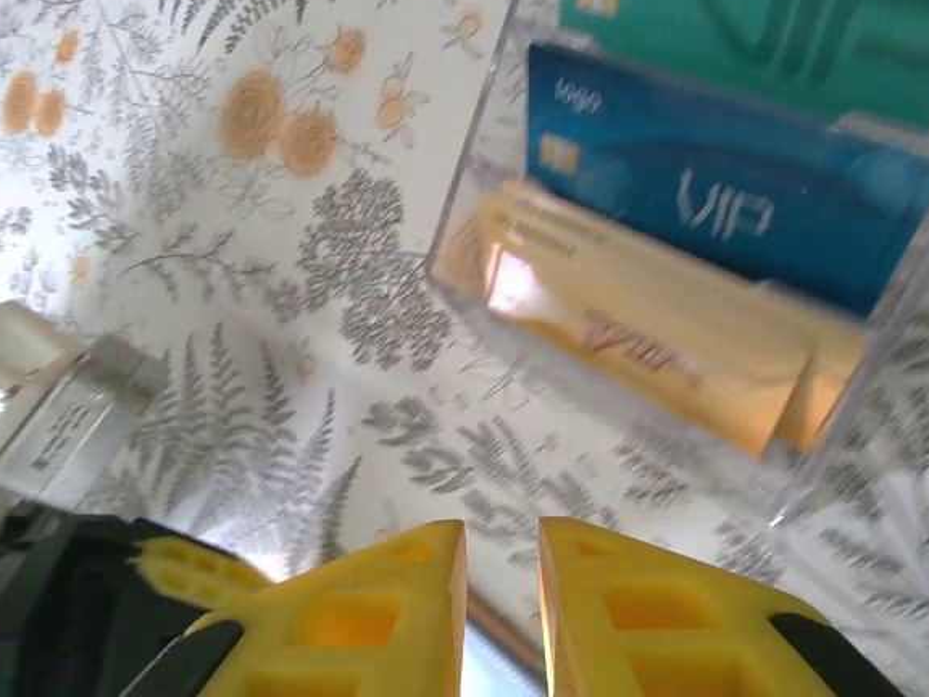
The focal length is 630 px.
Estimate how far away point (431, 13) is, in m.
0.23
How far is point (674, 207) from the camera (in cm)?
14.4
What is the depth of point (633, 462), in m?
0.18
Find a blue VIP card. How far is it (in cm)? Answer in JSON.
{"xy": [774, 196], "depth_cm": 12.7}
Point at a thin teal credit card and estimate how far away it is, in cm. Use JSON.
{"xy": [842, 18], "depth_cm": 11.7}
